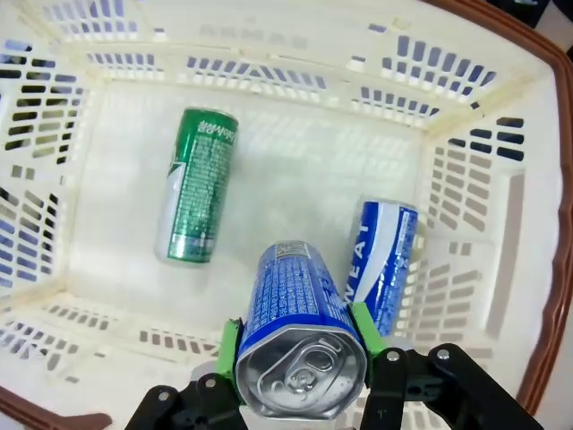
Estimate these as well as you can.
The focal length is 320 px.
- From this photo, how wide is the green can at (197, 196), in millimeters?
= 52
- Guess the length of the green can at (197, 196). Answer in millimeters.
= 126
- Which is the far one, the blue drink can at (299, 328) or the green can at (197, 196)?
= green can
